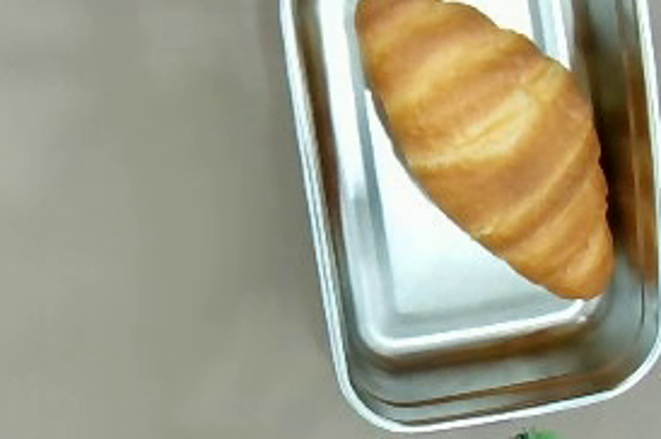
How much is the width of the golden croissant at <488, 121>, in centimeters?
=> ~6.7 cm
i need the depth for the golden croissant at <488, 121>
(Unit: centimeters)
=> ~29.3 cm
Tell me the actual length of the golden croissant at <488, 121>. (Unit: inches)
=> ~4.9 in
